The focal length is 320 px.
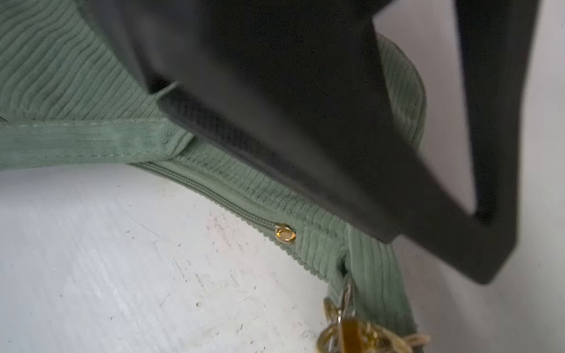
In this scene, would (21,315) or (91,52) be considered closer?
(21,315)

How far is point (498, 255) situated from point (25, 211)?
22.6cm

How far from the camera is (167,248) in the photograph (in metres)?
0.194

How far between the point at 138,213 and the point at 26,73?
88 mm

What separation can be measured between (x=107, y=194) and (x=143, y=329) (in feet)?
0.236

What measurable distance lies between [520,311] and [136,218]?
254 millimetres

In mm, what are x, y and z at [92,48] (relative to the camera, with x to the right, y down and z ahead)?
(-103, -66, 212)

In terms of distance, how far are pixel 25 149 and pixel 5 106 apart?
2.4cm

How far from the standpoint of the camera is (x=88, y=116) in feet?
0.655

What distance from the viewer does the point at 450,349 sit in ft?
0.588

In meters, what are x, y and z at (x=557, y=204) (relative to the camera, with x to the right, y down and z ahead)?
(0.213, 0.019, 0.206)

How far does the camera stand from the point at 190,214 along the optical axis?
19.8cm

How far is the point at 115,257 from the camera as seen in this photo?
0.193 m

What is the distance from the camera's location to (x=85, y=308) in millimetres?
186

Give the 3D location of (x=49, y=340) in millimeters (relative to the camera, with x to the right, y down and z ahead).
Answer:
(-116, 79, 183)

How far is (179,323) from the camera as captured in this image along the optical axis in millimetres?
184

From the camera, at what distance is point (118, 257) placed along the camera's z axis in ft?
0.632

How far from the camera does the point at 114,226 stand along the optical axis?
7.73 inches

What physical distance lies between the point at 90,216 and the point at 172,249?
0.046 meters

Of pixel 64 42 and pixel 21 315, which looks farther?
pixel 64 42

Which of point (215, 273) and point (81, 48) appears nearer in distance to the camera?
point (215, 273)
